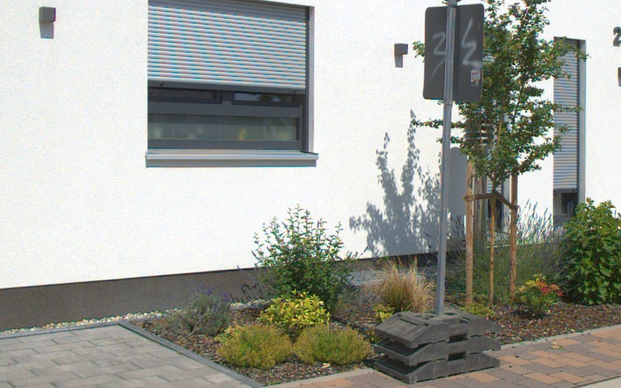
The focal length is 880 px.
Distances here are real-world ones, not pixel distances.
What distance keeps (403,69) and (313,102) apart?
3.72ft

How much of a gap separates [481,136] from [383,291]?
169 centimetres

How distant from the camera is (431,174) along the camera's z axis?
30.8ft

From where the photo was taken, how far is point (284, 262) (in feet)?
23.7

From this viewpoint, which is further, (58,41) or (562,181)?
(562,181)

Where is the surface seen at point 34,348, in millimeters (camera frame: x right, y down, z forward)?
(-1973, 1055, 6620)

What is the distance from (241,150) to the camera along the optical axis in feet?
27.2

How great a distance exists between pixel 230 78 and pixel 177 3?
0.79 m

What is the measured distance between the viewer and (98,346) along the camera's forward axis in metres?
6.65

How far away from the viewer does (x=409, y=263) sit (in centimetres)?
912

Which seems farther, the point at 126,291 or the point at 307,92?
the point at 307,92

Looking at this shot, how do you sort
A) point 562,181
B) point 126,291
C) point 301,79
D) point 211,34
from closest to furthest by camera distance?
1. point 126,291
2. point 211,34
3. point 301,79
4. point 562,181

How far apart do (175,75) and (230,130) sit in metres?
0.76

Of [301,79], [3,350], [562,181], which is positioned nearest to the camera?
[3,350]

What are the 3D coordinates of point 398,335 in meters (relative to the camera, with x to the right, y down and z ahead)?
(0.57, 0.87, 5.73)

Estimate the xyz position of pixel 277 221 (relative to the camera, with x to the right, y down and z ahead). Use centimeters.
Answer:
(-30, 25, 833)

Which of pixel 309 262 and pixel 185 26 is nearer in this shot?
pixel 309 262

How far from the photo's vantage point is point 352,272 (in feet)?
25.0

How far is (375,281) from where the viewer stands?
7.87 metres

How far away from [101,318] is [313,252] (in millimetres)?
1827

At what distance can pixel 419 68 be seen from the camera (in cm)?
922

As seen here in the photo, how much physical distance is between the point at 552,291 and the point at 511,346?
1.18 metres

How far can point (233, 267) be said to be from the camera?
8117 millimetres
